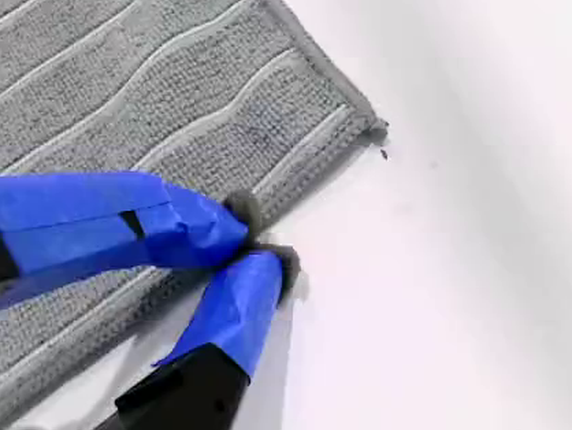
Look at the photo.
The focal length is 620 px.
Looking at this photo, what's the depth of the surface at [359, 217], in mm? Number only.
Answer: 142
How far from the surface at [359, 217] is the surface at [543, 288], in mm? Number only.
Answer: 44
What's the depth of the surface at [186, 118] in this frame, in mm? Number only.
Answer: 151
